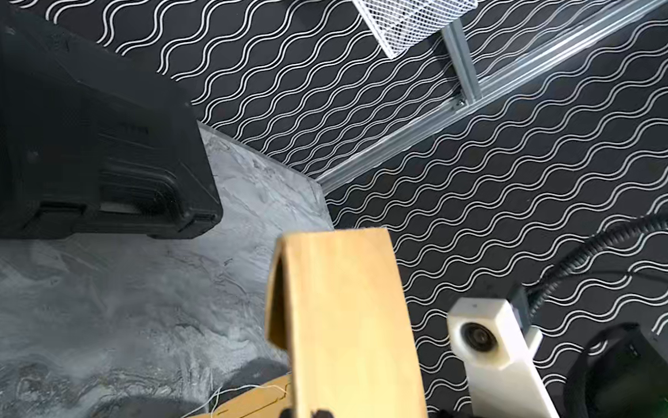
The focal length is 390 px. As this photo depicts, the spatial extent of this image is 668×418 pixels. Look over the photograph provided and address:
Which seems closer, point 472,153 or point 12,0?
point 12,0

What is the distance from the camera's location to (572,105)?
79.1 centimetres

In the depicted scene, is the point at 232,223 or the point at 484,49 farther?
the point at 484,49

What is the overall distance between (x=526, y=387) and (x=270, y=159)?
0.639 meters

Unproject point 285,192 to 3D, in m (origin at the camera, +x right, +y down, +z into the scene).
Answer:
(-0.099, -0.031, 0.770)

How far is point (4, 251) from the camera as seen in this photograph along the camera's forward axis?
0.953ft

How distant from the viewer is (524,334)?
9.28 inches

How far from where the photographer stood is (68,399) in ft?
0.950

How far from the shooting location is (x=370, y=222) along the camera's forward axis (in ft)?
3.101

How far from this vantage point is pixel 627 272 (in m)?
0.696

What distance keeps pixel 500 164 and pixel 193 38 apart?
634 mm

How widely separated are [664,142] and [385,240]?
821 mm

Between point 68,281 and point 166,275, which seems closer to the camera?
point 68,281

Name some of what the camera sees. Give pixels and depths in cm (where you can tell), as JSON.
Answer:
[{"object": "black case", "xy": [67, 127], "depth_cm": 31.2}, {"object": "doubled sheet", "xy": [352, 343]}]

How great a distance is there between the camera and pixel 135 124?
15.06 inches

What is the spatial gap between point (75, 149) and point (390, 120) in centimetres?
67.1

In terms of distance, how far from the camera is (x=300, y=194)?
0.830 metres

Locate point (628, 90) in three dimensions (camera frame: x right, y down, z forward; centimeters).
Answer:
(54.1, -20.3, 75.1)
